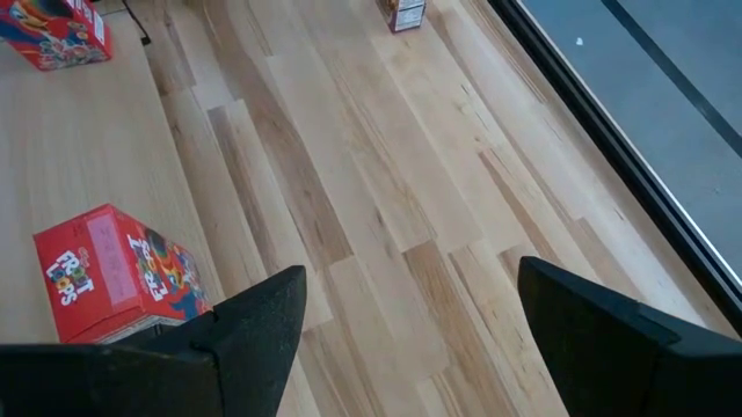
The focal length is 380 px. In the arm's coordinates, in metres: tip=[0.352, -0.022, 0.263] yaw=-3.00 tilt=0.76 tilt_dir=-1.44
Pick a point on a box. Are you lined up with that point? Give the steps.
Box: pixel (119, 272)
Where the gripper would land, going straight down: (384, 338)
Error right in the picture: about -0.154 m
Error up in the picture: about 0.021 m
Picture right, in the arm's axes = (cos(yaw), sin(yaw)) = (cos(-3.00), sin(-3.00)) = (-0.990, -0.141)
Picture up, in the arm's axes = (-sin(yaw), cos(yaw)) = (0.141, -0.990)
Move = error right * picture right + error up * picture up = -0.154 * (-0.990, -0.141) + 0.021 * (0.141, -0.990) = (0.155, 0.001) m
Goal = tip + move = (0.352, -0.022) + (0.155, 0.001) = (0.507, -0.021) m
Distance to move = sqrt(0.155^2 + 0.001^2) = 0.155 m
Lined up (within 0.02 m)? 0.155 >= 0.02, so no
